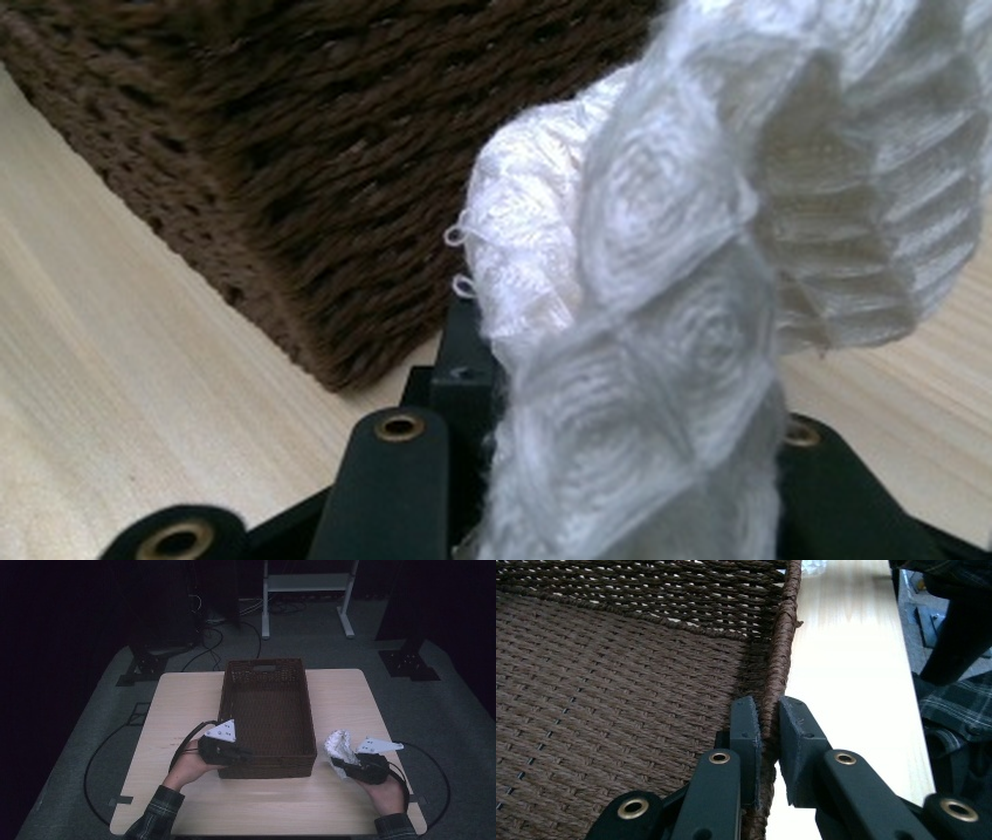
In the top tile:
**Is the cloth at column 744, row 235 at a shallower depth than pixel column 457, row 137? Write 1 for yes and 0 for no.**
1

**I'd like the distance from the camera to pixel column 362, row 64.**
12.4 cm.

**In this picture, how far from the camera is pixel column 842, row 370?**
17.7 cm.

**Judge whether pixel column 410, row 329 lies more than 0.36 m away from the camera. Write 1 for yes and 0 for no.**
0

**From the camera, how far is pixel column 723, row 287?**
5.5 cm.

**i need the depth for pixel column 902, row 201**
6.3 cm.

